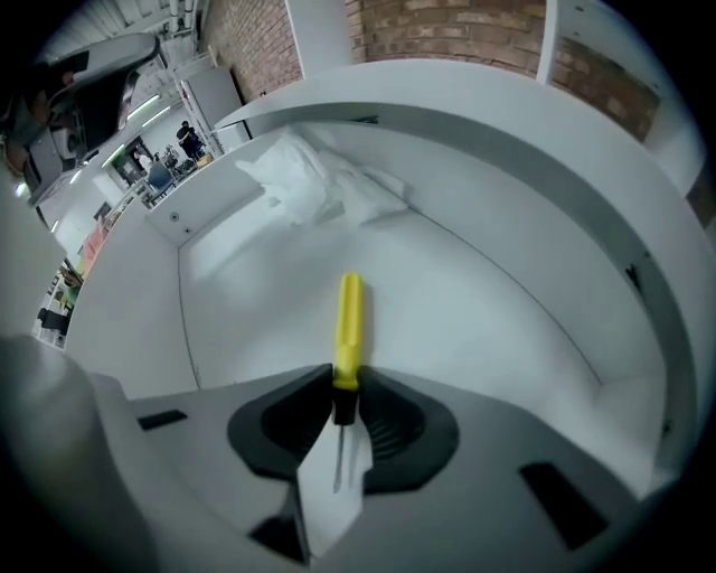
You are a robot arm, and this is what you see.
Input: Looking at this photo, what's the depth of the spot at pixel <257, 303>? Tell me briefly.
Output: About 13.4 cm from the camera.
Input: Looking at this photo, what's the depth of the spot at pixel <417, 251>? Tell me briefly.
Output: About 14.0 cm from the camera.
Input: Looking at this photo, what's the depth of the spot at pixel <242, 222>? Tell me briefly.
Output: About 19.7 cm from the camera.
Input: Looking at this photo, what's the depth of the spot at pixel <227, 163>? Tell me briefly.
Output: About 18.3 cm from the camera.
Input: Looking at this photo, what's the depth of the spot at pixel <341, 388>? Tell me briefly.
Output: About 10.1 cm from the camera.
